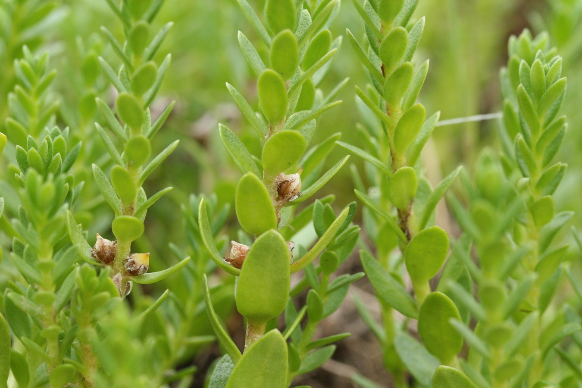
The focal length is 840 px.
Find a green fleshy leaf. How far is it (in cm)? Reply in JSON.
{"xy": [264, 279], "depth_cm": 9.1}
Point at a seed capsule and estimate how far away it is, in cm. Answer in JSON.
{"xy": [289, 186], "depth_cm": 9.6}
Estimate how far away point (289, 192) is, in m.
0.096
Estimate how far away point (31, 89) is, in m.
0.119
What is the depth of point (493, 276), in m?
0.081
